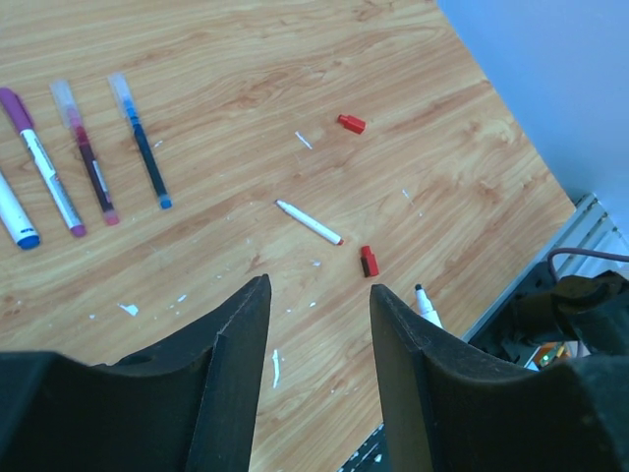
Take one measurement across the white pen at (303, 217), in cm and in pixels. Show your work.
True size ≈ 8.3 cm
Edges: (276, 200), (342, 243)
Size in pixels = √((342 - 276)² + (243 - 200)²) = 79 px
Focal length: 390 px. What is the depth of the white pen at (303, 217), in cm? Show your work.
Depth = focal length × true size / size in pixels = 390 × 8.3 / 79 = 41.0 cm
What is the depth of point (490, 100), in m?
0.614
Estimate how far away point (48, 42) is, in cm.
35.5
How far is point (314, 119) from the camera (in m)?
0.457
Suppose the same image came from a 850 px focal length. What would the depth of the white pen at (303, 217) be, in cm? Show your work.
Depth = focal length × true size / size in pixels = 850 × 8.3 / 79 = 89.3 cm
